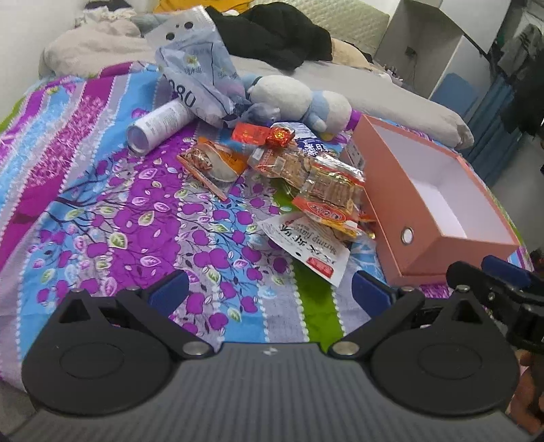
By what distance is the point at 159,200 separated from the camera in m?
0.316

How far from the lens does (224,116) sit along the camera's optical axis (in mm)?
413

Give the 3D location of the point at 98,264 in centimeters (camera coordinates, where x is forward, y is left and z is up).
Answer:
(22.6, 18.8, -5.5)

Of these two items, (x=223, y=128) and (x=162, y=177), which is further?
(x=223, y=128)

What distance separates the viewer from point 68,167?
0.291 meters

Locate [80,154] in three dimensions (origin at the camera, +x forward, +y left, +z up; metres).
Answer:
(0.313, 0.305, 0.095)

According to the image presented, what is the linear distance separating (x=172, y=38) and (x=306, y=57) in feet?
2.071

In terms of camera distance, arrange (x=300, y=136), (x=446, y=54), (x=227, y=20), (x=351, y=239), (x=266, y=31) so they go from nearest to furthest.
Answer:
(x=351, y=239), (x=300, y=136), (x=227, y=20), (x=266, y=31), (x=446, y=54)

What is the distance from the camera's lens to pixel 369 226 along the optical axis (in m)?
0.395

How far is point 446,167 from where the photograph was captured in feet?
1.810

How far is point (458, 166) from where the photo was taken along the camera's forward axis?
1.716 feet

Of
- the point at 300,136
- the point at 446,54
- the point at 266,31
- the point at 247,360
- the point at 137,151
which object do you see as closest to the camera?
the point at 247,360

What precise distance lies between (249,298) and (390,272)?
20.6 cm

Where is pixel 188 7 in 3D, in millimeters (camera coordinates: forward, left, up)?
(1179, 539, 1345)

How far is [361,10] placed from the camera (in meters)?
1.435

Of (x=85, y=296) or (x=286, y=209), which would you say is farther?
(x=286, y=209)

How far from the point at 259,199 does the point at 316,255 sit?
12.7 centimetres

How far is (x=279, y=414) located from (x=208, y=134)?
0.472 meters

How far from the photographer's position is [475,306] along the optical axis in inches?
2.65

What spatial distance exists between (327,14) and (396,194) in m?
1.869

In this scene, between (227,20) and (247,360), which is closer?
(247,360)

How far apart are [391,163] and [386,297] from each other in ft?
1.037

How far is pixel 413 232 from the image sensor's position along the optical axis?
30.0 cm
